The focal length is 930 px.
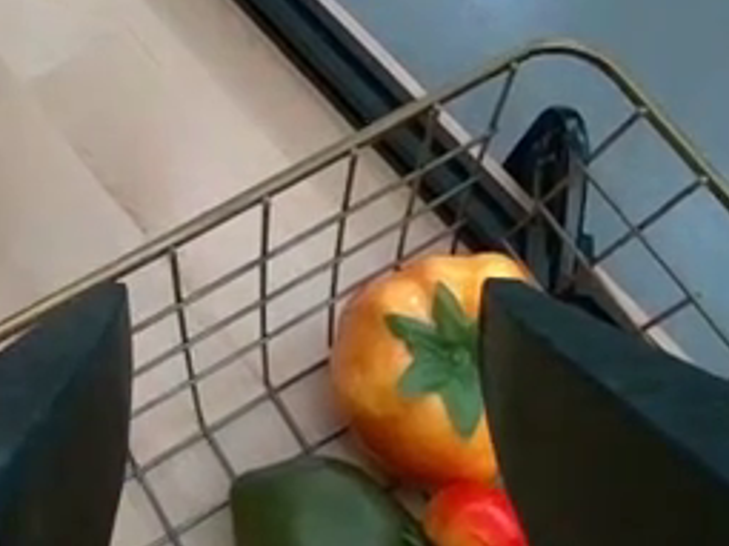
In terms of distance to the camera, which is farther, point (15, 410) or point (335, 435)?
point (335, 435)

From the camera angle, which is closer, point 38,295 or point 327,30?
point 38,295

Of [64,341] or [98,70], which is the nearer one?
[64,341]

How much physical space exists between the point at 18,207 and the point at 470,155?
18.6 centimetres

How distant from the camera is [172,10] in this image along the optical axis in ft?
1.320

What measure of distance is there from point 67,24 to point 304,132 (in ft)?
0.381

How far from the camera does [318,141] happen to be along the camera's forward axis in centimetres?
39.4

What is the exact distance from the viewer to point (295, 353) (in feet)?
1.189

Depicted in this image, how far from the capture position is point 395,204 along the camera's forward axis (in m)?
0.392

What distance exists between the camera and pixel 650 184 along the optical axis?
1.390 metres

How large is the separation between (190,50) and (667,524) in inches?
14.01

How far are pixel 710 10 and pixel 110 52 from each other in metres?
1.321

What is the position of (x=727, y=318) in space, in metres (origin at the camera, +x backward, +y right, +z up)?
(-1.328, 0.469, -0.055)

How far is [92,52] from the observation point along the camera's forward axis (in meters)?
0.388

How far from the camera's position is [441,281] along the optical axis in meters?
0.319

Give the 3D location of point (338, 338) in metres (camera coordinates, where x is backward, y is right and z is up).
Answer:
(-0.331, -0.010, -0.022)

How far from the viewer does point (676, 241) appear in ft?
4.441
